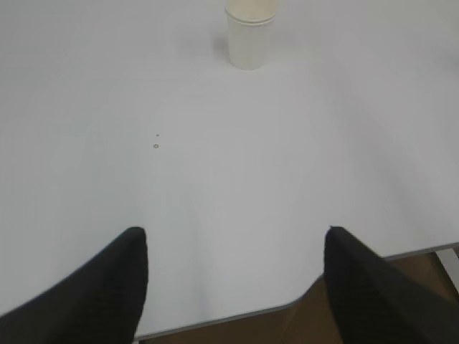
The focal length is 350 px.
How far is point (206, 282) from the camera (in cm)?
33.9
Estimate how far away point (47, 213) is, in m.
0.377
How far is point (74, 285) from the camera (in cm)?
8.2
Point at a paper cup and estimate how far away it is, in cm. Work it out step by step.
Location: (249, 35)
Edges: (227, 35), (268, 35)
Size in the image = 268 - 227 = 41 px
Physical size: about 5.7 cm
Depth = focal length * physical size / size in the image = 350 * 5.7 / 41 = 48.7 cm
